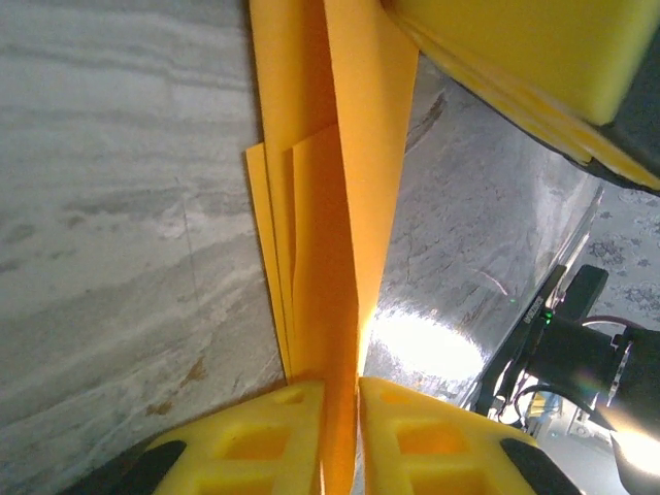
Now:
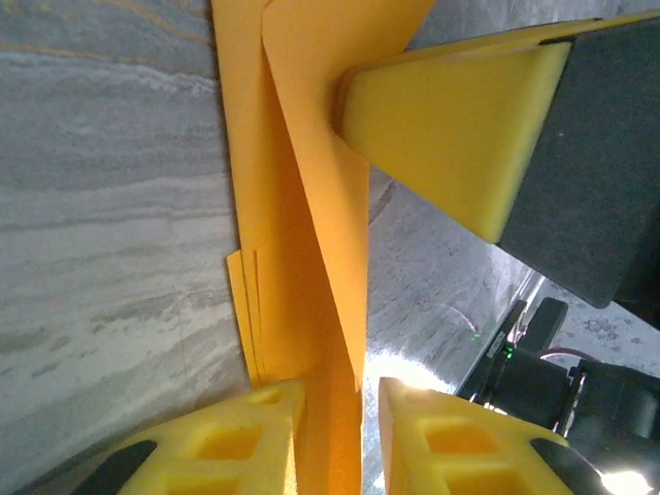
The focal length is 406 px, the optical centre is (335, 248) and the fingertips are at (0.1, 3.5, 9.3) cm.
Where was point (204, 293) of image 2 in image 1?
[217, 195]
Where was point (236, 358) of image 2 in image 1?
[259, 287]
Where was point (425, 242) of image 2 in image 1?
[472, 180]
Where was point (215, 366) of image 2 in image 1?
[233, 294]
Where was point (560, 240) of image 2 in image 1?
out of view
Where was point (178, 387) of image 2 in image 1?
[188, 315]
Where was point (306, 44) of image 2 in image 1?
out of view
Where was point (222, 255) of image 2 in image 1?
[239, 147]
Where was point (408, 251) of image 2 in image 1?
[455, 186]
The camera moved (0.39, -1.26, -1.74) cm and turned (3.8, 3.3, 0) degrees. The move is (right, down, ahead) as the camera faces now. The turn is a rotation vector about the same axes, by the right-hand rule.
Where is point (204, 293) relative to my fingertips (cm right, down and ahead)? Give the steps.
In image 1: (217, 195)
Lens distortion: small
With the camera's turn undone = (217, 195) rotated by (-3.8, -3.3, 0) degrees = (192, 221)
Parallax in y = 221 - 293 = -72 px
Pixels from centre = 221 - 248 = -27 px
Depth = (focal length * move down - pixels from centre * move ahead) / parallax = (406 * (-1.26) - (-27) * (-1.74)) / (-72) = (-511.56 - 46.98) / (-72) = -558.54 / (-72) = 7.8 cm
Right of the camera = (x - centre x) * depth / focal length = (204 - 335) * 7.8 / 406 = -2.5 cm
Down from the camera = (y - centre y) * depth / focal length = (293 - 248) * 7.8 / 406 = 0.9 cm
From the fingertips = (right, down, depth) - fingertips = (-2.5, 0.9, 7.8) - (0.1, 3.5, 9.3) = (-2.6, -2.6, -1.5) cm
Between the fingers? no
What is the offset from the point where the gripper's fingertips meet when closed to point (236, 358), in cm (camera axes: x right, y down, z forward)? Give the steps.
In image 1: (259, 287)
Lens distortion: small
With the camera's turn undone = (259, 287) rotated by (-3.8, -3.3, 0) degrees = (234, 315)
Parallax in y = 315 - 358 = -43 px
Pixels from centre = 315 - 248 = 67 px
Depth = (focal length * move down - pixels from centre * move ahead) / parallax = (406 * (-1.26) - 67 * (-1.74)) / (-43) = (-511.56 - (-116.58)) / (-43) = -394.98 / (-43) = 9.2 cm
Right of the camera = (x - centre x) * depth / focal length = (236 - 335) * 9.2 / 406 = -2.2 cm
Down from the camera = (y - centre y) * depth / focal length = (358 - 248) * 9.2 / 406 = 2.5 cm
From the fingertips = (right, down, depth) - fingertips = (-2.2, 2.5, 9.2) - (0.1, 3.5, 9.3) = (-2.3, -1.0, -0.1) cm
Between the fingers? maybe
